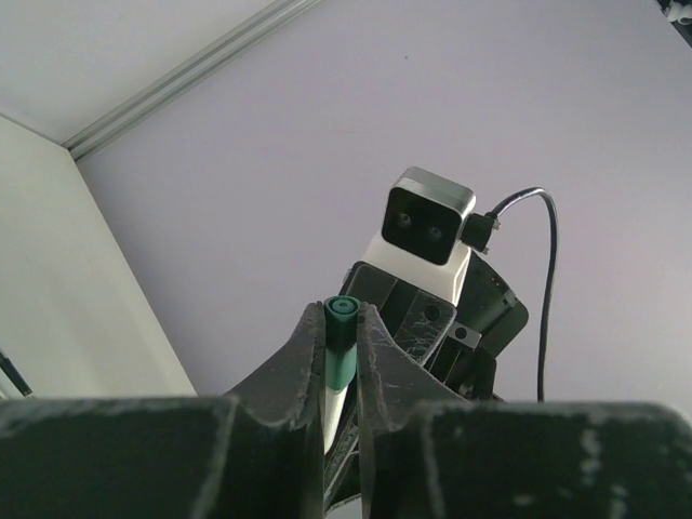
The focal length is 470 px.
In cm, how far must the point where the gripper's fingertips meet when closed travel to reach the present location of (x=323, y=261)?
59.7

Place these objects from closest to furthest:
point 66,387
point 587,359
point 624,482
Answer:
point 624,482 → point 66,387 → point 587,359

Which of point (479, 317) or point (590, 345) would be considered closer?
point (479, 317)

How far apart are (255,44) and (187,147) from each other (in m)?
0.215

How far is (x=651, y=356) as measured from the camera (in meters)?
0.668

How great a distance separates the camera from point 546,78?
740mm

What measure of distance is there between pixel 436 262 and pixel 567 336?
0.529m

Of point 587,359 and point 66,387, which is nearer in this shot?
point 66,387

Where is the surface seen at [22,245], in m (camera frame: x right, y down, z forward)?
(-0.364, -0.015, 0.520)

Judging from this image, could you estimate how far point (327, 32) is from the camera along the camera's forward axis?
795mm

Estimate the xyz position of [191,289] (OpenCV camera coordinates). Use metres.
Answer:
(-0.253, 0.049, 0.763)

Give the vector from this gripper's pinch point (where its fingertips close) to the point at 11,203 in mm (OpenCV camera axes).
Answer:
(-393, -84, 394)

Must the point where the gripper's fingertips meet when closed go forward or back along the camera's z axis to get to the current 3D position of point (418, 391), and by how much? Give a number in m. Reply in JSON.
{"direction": "back", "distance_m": 0.067}

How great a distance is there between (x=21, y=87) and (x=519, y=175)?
73.8 centimetres

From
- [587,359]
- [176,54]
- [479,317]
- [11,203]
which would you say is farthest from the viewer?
[176,54]

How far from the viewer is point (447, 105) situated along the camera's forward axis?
0.754 meters

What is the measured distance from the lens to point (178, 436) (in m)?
0.033

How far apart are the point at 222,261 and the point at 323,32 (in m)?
0.426

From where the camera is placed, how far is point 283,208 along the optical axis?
76.4 cm

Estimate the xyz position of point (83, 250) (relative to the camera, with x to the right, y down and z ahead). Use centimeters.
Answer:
(-35.8, -1.3, 63.1)

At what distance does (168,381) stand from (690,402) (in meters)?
0.736

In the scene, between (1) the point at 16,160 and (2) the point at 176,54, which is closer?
(1) the point at 16,160

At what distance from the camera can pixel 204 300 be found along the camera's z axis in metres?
0.758

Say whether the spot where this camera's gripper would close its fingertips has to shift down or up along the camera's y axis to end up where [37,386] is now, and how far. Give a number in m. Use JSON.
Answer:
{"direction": "down", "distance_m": 0.098}

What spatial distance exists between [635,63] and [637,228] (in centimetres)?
26.7

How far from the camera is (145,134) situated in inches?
31.88

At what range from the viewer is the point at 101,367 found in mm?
521
